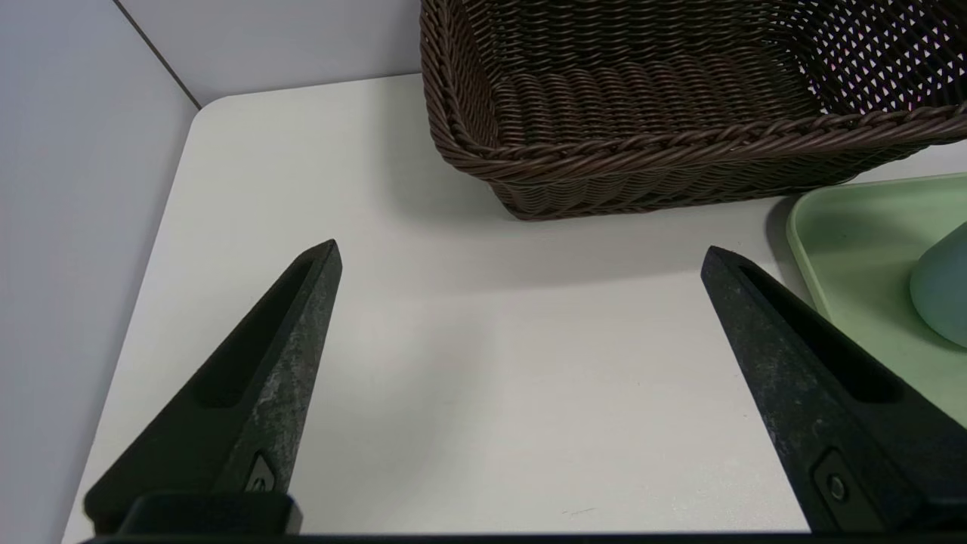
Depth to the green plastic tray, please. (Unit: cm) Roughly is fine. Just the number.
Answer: 30
